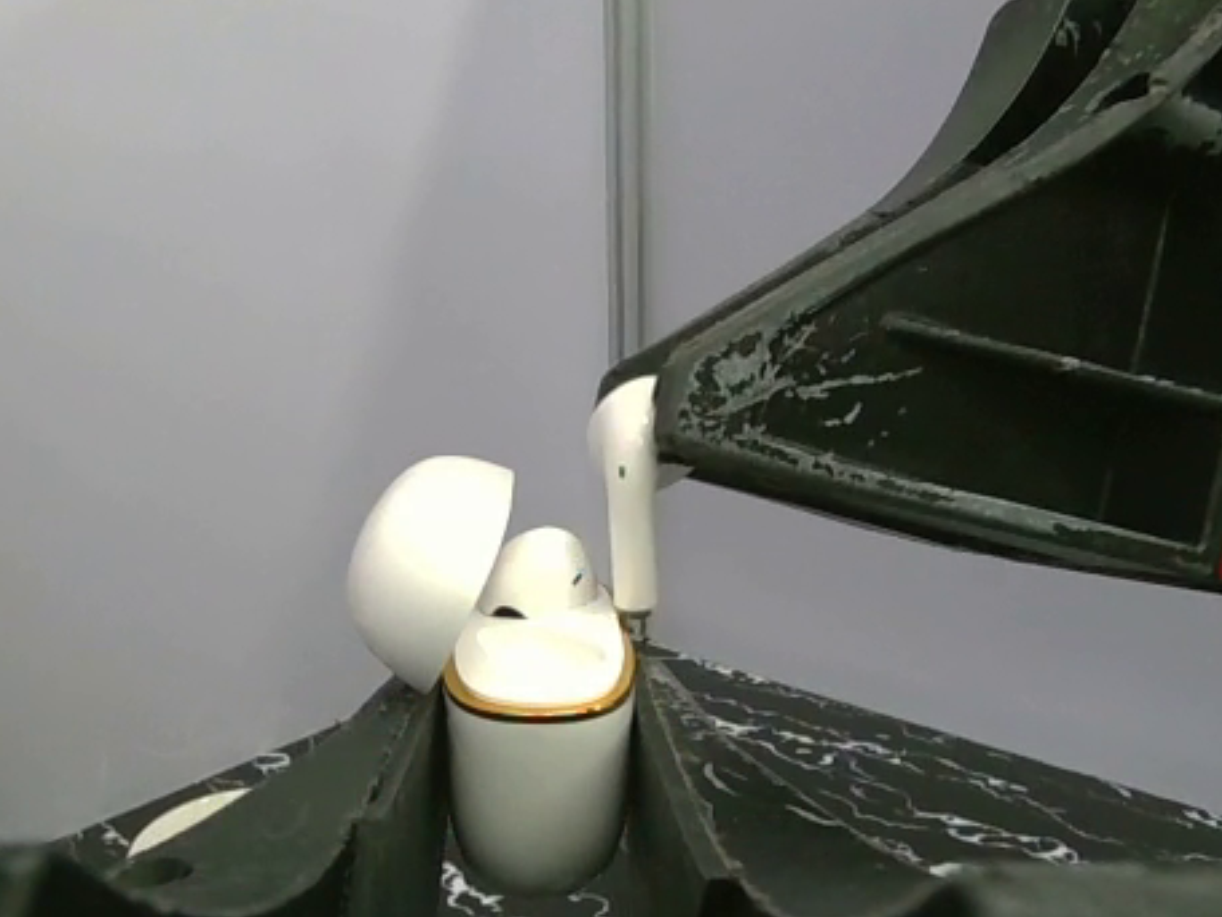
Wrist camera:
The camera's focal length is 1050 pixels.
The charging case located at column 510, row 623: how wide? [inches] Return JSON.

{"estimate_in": 0.9}

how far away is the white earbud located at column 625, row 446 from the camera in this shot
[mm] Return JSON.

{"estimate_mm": 136}

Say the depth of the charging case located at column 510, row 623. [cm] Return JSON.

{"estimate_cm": 12.0}

